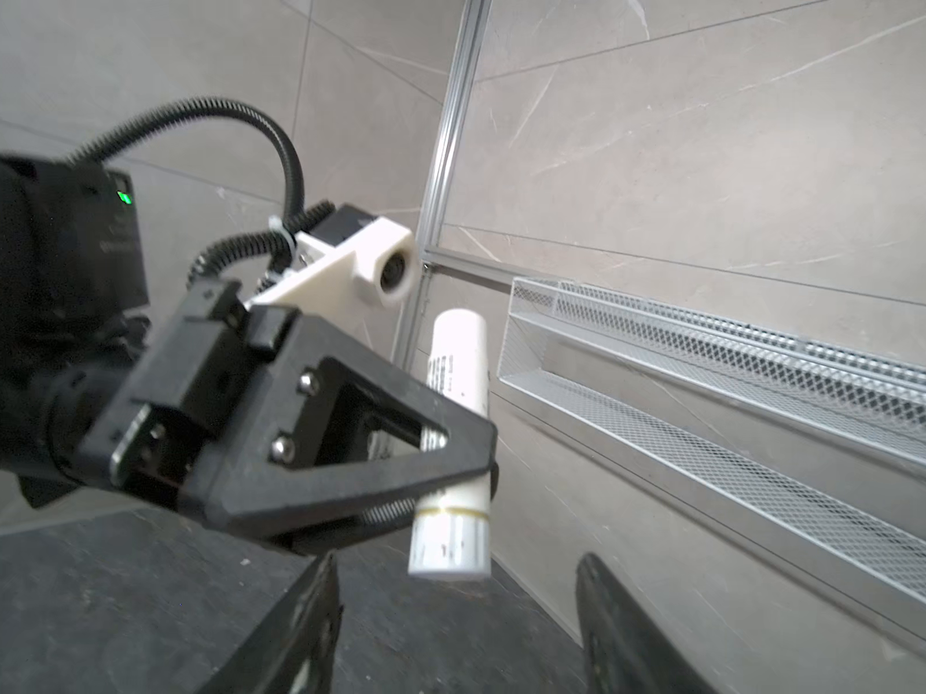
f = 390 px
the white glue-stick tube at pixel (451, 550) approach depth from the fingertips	14 mm
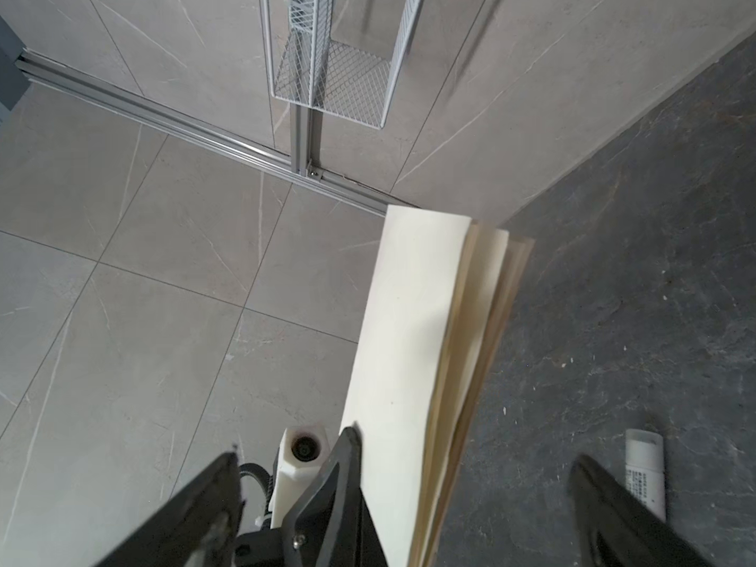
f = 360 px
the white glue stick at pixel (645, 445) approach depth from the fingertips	126 mm
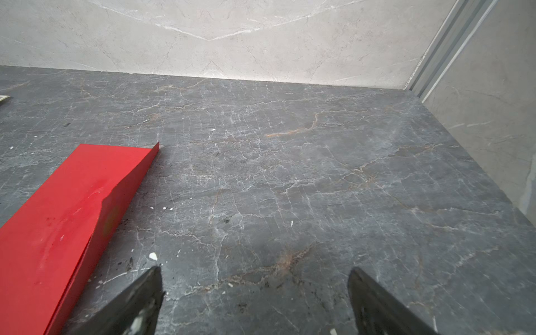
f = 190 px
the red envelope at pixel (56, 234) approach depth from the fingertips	75 mm
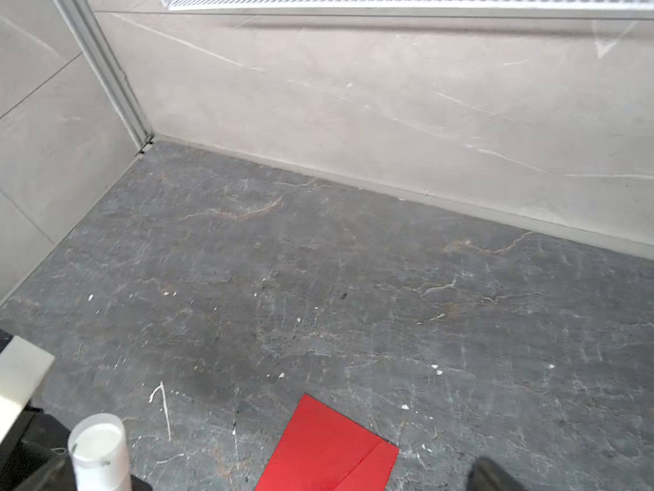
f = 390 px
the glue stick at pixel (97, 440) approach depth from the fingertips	72 mm
